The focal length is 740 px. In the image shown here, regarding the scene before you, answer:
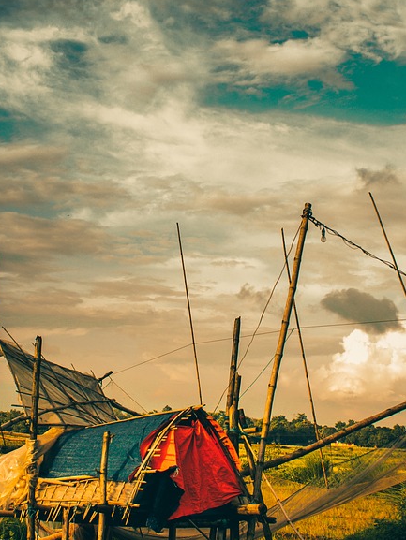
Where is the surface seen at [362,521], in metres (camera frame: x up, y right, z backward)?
(-7.25, 4.65, -23.37)

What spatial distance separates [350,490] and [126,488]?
4.23m

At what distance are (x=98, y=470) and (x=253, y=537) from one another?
2929 mm

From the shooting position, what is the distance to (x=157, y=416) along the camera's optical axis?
46.2ft

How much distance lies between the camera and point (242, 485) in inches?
549

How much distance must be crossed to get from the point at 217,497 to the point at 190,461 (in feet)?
2.44

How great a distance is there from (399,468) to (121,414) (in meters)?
8.75

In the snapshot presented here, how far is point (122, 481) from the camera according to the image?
1327 centimetres

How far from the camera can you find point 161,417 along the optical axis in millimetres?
13931

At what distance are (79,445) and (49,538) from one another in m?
1.70

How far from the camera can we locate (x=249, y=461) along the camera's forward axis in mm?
14718

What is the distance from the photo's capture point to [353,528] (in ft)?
71.0

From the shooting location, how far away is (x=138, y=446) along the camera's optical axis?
13691mm

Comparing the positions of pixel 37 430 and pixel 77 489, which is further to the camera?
pixel 37 430

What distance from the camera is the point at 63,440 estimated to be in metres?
16.1

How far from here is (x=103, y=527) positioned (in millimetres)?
13566

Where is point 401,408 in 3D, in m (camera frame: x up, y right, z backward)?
(-2.26, 3.32, -13.02)

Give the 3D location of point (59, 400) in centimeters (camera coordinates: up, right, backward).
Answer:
(-299, -339, -1800)

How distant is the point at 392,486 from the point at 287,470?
24663 mm

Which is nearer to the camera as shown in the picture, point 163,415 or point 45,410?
point 163,415
